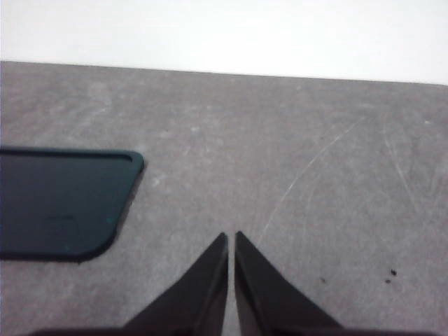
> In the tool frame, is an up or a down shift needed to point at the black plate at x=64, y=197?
down
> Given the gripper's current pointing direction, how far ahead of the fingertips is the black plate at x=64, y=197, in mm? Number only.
177
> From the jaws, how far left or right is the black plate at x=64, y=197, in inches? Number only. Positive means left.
+6.4
